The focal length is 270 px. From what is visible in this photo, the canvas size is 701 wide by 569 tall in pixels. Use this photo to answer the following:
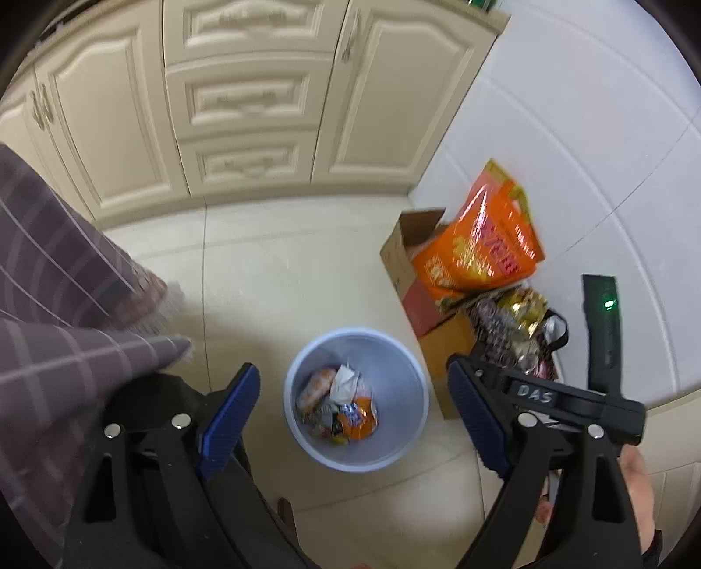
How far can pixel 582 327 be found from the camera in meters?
0.439

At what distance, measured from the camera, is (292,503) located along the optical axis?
509mm

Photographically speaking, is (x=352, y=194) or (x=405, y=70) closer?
(x=405, y=70)

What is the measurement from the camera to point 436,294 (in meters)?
0.722

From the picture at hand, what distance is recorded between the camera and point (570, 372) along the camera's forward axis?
1.542 ft

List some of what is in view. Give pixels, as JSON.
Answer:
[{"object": "pale blue round trash bin", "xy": [302, 433]}, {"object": "checked cloth", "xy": [58, 306]}]

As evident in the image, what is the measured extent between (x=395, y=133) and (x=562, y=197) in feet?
1.706

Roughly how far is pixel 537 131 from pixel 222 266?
92.5 cm

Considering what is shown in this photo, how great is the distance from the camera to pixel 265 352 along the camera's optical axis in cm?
66.6

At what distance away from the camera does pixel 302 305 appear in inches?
29.50

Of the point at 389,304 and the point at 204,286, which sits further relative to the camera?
the point at 389,304

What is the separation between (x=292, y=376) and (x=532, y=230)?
60.7 cm

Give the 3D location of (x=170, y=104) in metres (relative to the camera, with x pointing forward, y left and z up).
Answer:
(0.419, 0.442, 0.457)

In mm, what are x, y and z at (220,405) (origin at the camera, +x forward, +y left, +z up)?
(78, 45, -38)

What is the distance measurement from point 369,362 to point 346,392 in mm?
102

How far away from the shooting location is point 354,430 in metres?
0.570

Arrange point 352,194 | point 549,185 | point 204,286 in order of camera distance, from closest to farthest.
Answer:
point 549,185, point 204,286, point 352,194

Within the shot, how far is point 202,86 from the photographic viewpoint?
0.414 meters
